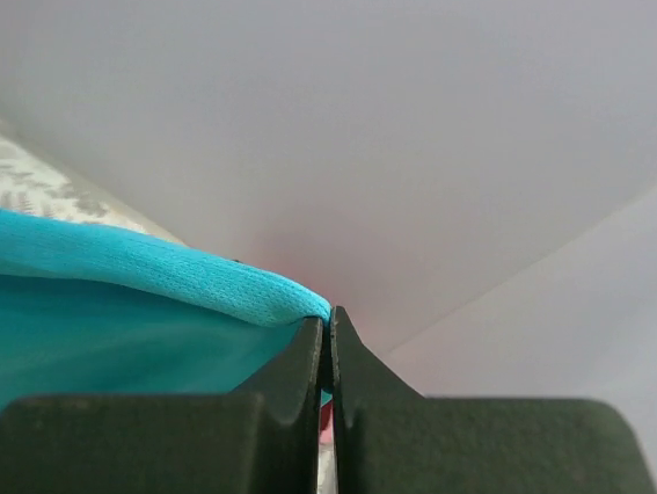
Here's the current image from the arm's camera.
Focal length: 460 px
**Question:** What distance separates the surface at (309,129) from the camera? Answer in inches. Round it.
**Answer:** 24 in

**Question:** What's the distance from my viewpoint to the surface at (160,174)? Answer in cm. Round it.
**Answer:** 73 cm

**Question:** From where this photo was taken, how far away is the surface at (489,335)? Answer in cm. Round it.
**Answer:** 65 cm

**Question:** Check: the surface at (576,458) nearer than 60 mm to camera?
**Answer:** Yes

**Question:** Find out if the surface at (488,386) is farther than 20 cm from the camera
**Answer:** Yes

